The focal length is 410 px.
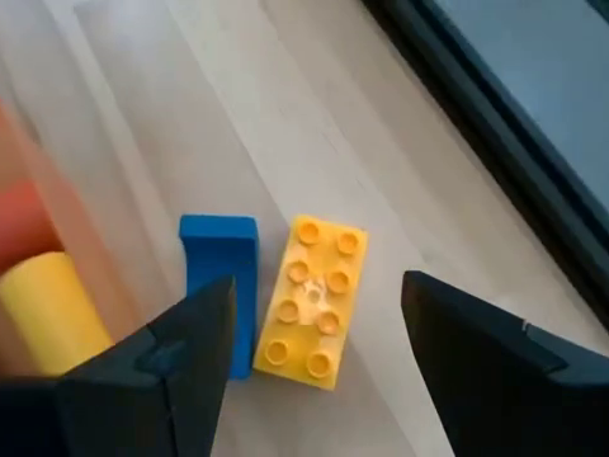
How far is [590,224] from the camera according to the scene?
7.44 inches

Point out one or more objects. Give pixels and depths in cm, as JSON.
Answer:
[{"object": "yellow studded brick", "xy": [314, 298], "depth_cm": 16.7}, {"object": "blue block", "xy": [220, 253], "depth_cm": 16.2}]

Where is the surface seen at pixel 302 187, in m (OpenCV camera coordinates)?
(-0.001, -0.020, 0.206)

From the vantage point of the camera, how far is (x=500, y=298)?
0.637ft

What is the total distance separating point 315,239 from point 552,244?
0.373 feet

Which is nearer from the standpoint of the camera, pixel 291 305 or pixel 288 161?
pixel 291 305

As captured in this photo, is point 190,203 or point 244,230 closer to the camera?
point 244,230

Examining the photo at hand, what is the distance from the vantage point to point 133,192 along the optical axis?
200 mm

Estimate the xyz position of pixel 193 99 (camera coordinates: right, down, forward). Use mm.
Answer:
(-60, -69, 218)

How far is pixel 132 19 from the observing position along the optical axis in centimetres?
23.3

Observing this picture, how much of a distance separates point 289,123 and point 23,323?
150mm

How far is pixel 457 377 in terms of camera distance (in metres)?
0.082

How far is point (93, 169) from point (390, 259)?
153 millimetres

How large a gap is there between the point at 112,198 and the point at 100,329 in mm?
71

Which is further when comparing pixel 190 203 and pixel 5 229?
pixel 190 203

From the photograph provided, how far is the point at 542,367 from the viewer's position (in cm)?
6.3

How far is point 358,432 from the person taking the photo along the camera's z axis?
173 mm

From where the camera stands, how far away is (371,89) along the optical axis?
22.6 cm
